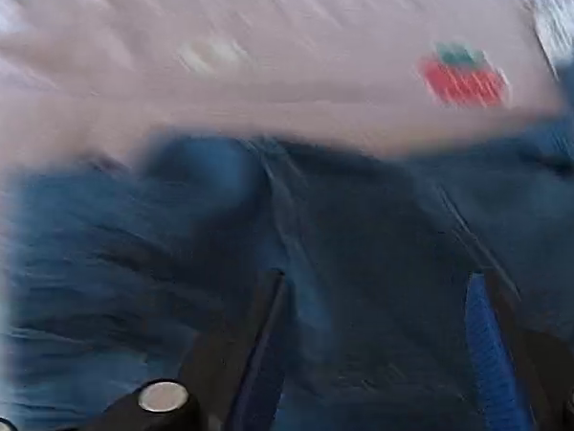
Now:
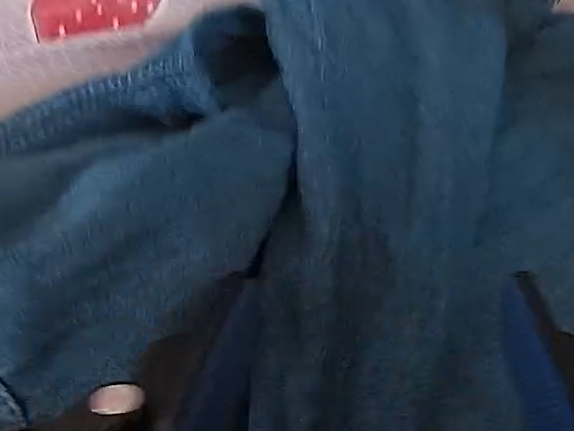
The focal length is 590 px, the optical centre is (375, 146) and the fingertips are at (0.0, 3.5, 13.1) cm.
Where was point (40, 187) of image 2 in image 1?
[498, 190]
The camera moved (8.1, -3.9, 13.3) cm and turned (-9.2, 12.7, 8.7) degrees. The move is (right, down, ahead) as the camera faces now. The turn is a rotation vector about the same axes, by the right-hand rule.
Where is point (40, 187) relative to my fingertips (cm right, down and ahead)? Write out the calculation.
In image 1: (498, 190)
Lens distortion: too large to triangulate
Depth by eye ≈ 13.0 cm
Right of the camera ≈ -8.4 cm
Down from the camera ≈ 1.0 cm
From the fingertips = (right, down, depth) − fingertips = (-8.4, 1.0, 13.0) − (0.0, 3.5, 13.1) = (-8.4, -2.5, -0.1) cm
Between the fingers? no
